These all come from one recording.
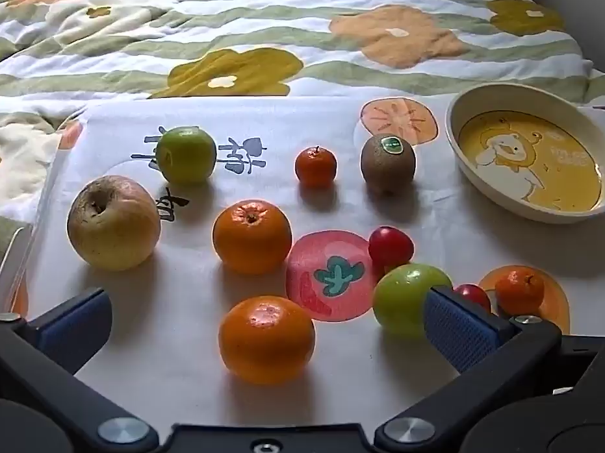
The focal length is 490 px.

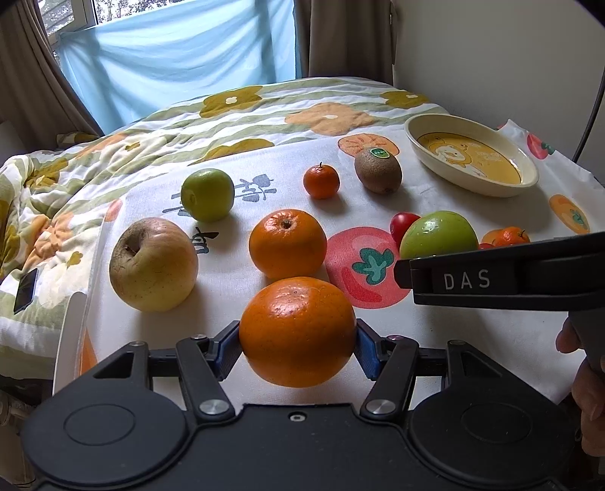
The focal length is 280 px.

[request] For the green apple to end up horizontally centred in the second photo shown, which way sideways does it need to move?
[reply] right
